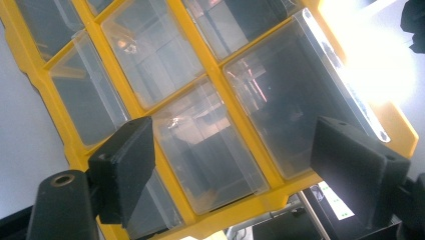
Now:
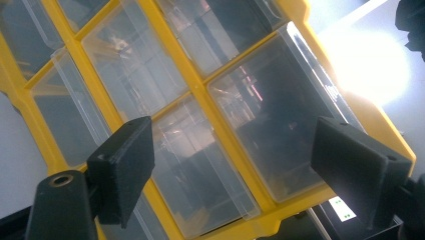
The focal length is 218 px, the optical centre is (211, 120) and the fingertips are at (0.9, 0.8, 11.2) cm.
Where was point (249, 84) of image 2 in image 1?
[262, 69]
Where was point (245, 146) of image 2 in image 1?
[257, 128]
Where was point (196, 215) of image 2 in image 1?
[207, 193]
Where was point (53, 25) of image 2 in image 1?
[74, 7]
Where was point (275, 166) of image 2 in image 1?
[285, 148]
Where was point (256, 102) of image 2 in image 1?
[268, 86]
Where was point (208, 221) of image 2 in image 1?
[218, 199]
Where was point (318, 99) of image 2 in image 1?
[331, 85]
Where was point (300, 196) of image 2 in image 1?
[308, 173]
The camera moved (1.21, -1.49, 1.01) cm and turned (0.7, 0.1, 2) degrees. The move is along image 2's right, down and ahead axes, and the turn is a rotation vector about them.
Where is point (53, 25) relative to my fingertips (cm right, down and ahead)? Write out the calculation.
In image 1: (74, 7)
Lens distortion: small
With the camera's turn undone = (74, 7) rotated by (-0.7, -0.1, -2) degrees = (71, 15)
Shift in x = 71 - 53 = 18 px
Pixels from centre = 71 - 211 = -140 px
Depth = (focal length * move right - pixels from centre * move ahead) / shift = (218 * 1.21 - (-140) * 1.01) / 18 = (263.78 - (-141.4)) / 18 = 405.18 / 18 = 22.5 cm
Right of the camera = (x - centre x) * depth / focal length = (53 - 211) * 22.5 / 218 = -16.3 cm
Down from the camera = (y - centre y) * depth / focal length = (25 - 120) * 22.5 / 218 = -9.8 cm
From the fingertips = (right, down, depth) - fingertips = (-16.3, -9.8, 22.5) - (0.9, 0.8, 11.2) = (-17.2, -10.6, 11.3) cm
Would closing now pinch that exact spot? no
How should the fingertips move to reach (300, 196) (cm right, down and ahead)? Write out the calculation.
In image 1: (308, 173)
Lens distortion: small
With the camera's turn undone = (308, 173) rotated by (-0.7, -0.1, -2) degrees = (310, 172)
Shift in y = 172 - 196 = -24 px
Pixels from centre = 172 - 120 = 52 px
Depth = (focal length * move down - pixels from centre * move ahead) / shift = (218 * (-1.49) - 52 * 1.01) / (-24) = (-324.82 - 52.52) / (-24) = -377.34 / (-24) = 15.7 cm
Right of the camera = (x - centre x) * depth / focal length = (300 - 211) * 15.7 / 218 = 6.4 cm
Down from the camera = (y - centre y) * depth / focal length = (196 - 120) * 15.7 / 218 = 5.5 cm
From the fingertips = (right, down, depth) - fingertips = (6.4, 5.5, 15.7) - (0.9, 0.8, 11.2) = (5.5, 4.7, 4.5) cm
Would closing now pinch that exact spot? no
